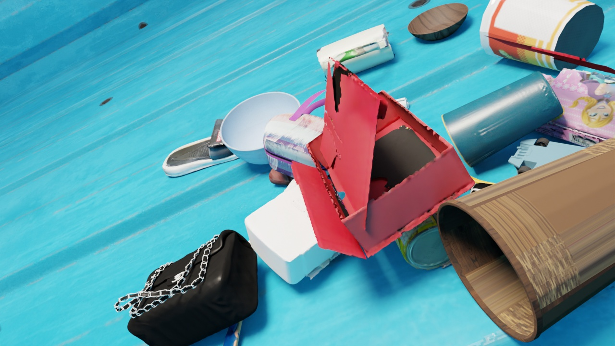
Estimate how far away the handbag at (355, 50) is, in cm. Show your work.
Endpoints: (320, 66), (388, 40)
True size ≈ 14.4 cm
Apparent size = √((388 - 320)² + (66 - 40)²) = 73 px
Focal length ≈ 440 px
Distance = focal length · true size / apparent size = 440 · 14.4 / 73 = 86.8 cm
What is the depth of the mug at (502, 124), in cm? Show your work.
Endpoints: (452, 143), (550, 85)
True size ≈ 14.1 cm
Apparent size = √((550 - 452)² + (143 - 85)²) = 114 px
Distance = focal length · true size / apparent size = 440 · 14.1 / 114 = 54.4 cm
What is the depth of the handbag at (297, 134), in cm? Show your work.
Endpoints: (310, 96), (292, 177)
True size ≈ 13.1 cm
Apparent size = √((310 - 292)² + (177 - 96)²) = 83 px
Distance = focal length · true size / apparent size = 440 · 13.1 / 83 = 69.4 cm
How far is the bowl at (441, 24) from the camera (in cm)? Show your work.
Endpoints: (411, 34), (468, 8)
True size ≈ 12.6 cm
Apparent size = √((468 - 411)² + (34 - 8)²) = 63 px
Distance = focal length · true size / apparent size = 440 · 12.6 / 63 = 88.0 cm
